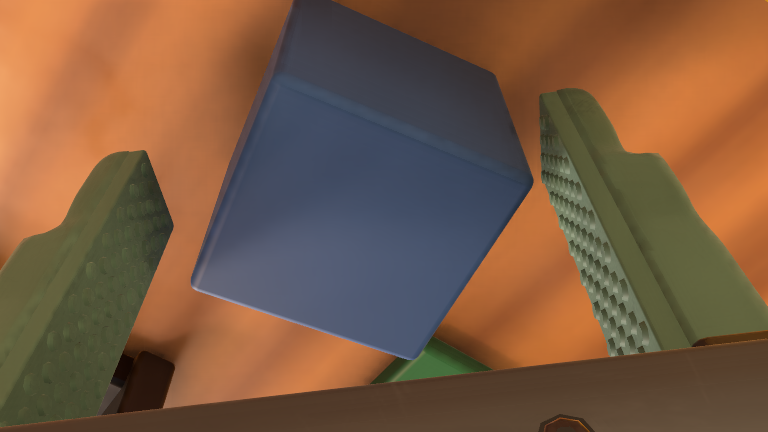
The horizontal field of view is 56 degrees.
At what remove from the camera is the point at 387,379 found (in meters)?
0.216

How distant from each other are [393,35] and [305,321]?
0.064 meters

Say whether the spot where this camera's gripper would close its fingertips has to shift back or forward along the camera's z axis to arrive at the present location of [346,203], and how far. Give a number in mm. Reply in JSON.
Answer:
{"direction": "back", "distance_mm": 23}

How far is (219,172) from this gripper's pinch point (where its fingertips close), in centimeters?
4.6

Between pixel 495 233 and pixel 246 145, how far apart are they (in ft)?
0.158

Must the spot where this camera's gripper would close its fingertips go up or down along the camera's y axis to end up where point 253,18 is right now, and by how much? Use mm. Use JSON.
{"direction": "up", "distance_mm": 33}

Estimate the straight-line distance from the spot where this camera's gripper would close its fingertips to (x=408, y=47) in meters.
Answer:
0.028

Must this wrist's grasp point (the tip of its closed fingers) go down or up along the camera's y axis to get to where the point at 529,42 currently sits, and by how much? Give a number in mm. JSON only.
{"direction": "up", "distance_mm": 29}

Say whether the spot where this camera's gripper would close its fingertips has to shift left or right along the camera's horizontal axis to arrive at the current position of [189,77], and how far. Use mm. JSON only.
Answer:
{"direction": "left", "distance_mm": 38}

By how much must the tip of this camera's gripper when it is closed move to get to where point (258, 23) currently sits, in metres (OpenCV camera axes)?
(-0.020, -0.032, 0.009)

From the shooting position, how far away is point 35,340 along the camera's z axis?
0.101m

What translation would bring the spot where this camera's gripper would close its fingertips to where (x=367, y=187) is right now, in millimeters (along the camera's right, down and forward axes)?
(5, 6, -25)

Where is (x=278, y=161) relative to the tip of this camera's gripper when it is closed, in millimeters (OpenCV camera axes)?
(-10, 2, -28)

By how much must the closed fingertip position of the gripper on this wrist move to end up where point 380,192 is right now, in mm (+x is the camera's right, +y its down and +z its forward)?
(7, 7, -24)

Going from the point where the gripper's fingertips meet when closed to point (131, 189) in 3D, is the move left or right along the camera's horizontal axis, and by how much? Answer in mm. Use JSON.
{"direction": "left", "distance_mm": 41}

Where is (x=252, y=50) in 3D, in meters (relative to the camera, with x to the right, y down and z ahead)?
(-0.030, -0.038, 0.165)

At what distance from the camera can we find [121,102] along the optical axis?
0.563 ft

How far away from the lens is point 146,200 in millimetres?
146

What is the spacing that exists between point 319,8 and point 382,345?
7.1 centimetres

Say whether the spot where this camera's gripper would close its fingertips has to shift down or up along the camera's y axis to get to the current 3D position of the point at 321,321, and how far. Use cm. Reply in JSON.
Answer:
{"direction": "down", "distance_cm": 3.3}
